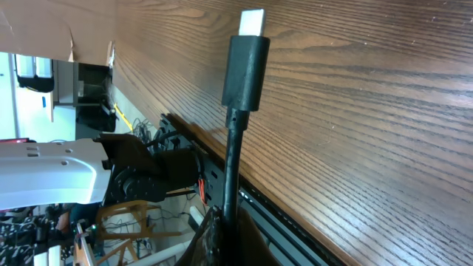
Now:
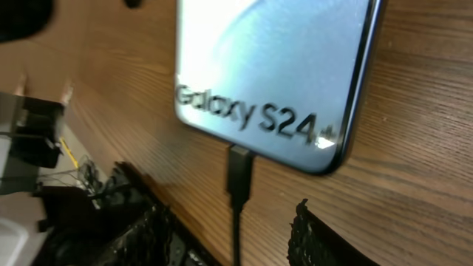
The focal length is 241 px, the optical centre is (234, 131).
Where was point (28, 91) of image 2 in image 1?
[77, 57]
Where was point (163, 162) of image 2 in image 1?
[207, 109]
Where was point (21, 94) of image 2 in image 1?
[73, 60]
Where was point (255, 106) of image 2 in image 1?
moved
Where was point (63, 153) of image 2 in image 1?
[119, 118]
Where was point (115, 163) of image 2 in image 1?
[162, 115]
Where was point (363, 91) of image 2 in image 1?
moved
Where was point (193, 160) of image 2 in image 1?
hidden
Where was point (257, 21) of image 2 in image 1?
out of view
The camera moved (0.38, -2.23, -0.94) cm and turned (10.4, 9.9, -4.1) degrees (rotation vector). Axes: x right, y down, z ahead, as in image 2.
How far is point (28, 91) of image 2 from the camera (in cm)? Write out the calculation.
Match in image 1: (77, 57)
Lens distortion: small
Without the rotation = (77, 57) rotated by (-10.4, -9.9, 4.1) degrees = (24, 83)
Disparity in y = 83 − 91 = -8 px, too small to triangulate
Depth ≈ 65.0 cm
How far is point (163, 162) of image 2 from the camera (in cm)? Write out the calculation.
Match in image 1: (207, 109)
Lens distortion: small
Without the rotation = (207, 109) rotated by (-10.4, -9.9, 4.1) degrees = (164, 149)
Disparity in y = 149 − 162 = -13 px
Pixels from centre = 149 − 131 = 18 px
Depth = (focal length × move down − pixels from centre × move ahead) / disparity = (241 × (-2.23) − 18 × (-0.94)) / (-13) = (-537.43 − (-16.92)) / (-13) = -520.51 / (-13) = 40.0 cm
